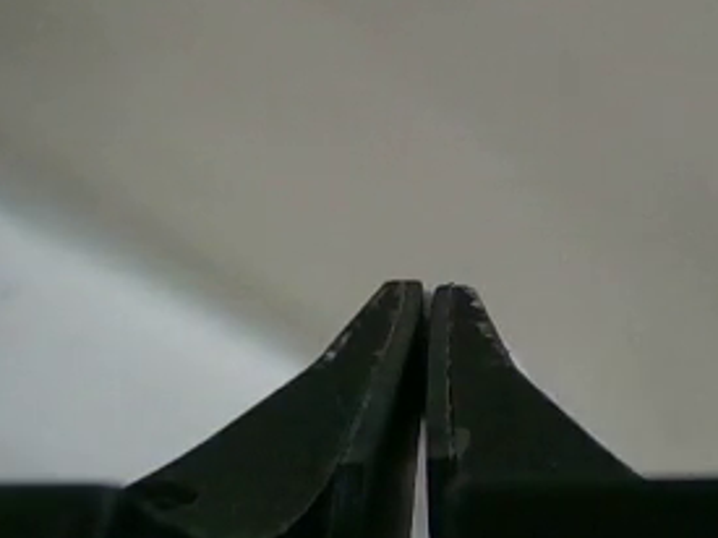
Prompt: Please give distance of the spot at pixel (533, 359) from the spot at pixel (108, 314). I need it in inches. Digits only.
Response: 11.6

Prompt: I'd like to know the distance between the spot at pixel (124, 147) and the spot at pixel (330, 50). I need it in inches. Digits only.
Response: 6.0

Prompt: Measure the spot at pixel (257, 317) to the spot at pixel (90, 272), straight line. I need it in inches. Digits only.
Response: 4.8

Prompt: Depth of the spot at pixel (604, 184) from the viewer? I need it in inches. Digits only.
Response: 24.1

